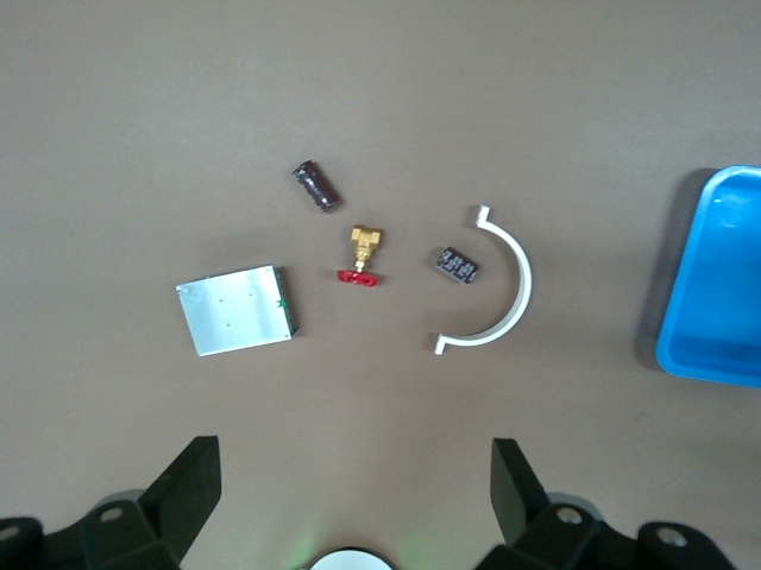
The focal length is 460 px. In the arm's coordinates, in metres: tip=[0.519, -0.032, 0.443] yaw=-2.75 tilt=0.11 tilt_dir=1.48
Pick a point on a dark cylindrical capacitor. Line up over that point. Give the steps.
Dark cylindrical capacitor: pixel (318, 187)
Spot straight below the gripper: (394, 273)
Offset right in the picture: about -0.091 m
Offset up in the picture: about 0.113 m
Picture right, in the arm's axes = (cos(yaw), sin(yaw)) = (cos(-2.75), sin(-2.75)) = (-0.924, -0.382)
Picture up, in the arm's axes = (-sin(yaw), cos(yaw)) = (0.382, -0.924)
Move = offset right * picture right + offset up * picture up = -0.091 * (-0.924, -0.382) + 0.113 * (0.382, -0.924) = (0.127, -0.070) m
Goal = tip + move = (0.519, -0.032) + (0.127, -0.070) = (0.646, -0.102) m
Length of the move = sqrt(0.127^2 + (-0.070)^2) = 0.145 m
Lined up before the move (within 0.02 m)? 0.145 >= 0.02, so no
